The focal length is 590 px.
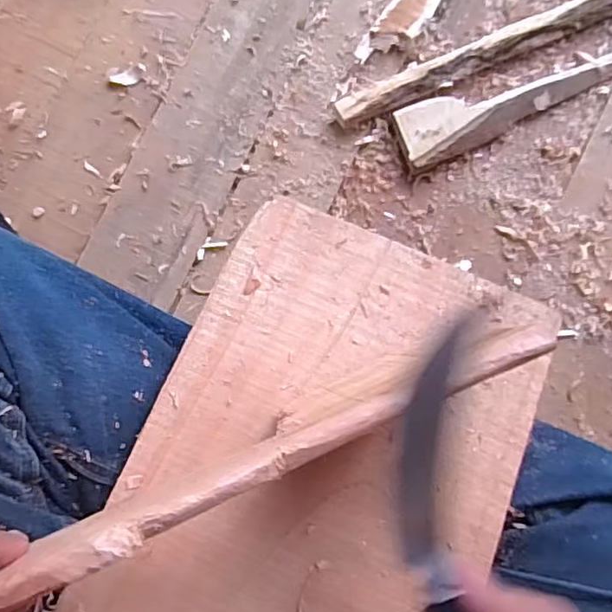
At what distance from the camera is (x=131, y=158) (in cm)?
51.0

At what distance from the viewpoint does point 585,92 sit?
573 mm

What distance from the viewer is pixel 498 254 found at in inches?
21.61

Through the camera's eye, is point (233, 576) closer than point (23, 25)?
Yes

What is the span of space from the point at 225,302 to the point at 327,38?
1.048 ft

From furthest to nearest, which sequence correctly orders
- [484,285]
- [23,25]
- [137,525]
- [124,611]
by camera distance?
[23,25] > [484,285] > [124,611] > [137,525]

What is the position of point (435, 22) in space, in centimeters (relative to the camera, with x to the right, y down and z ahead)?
(11.6, -25.9, 56.1)

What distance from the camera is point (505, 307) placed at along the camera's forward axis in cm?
36.8

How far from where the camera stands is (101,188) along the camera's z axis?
50.3 centimetres

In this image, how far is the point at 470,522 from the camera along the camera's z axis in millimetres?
327

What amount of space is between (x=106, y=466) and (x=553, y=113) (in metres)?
0.496

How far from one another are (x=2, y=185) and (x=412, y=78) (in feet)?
1.210

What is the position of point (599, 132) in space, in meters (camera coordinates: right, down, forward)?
(0.263, -0.157, 0.568)

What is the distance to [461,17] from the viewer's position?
1.852ft

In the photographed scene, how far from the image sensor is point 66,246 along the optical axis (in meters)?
0.494

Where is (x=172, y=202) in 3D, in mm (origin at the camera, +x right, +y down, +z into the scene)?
(-119, -91, 512)

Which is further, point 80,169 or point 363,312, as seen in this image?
point 80,169

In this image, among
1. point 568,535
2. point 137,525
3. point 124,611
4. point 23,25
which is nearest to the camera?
point 137,525

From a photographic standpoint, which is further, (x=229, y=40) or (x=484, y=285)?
(x=229, y=40)

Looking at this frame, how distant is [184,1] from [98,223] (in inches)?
8.41

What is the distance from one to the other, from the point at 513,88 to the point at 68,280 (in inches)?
16.96

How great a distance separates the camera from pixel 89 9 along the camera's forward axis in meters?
0.513

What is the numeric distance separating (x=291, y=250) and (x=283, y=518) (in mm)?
154
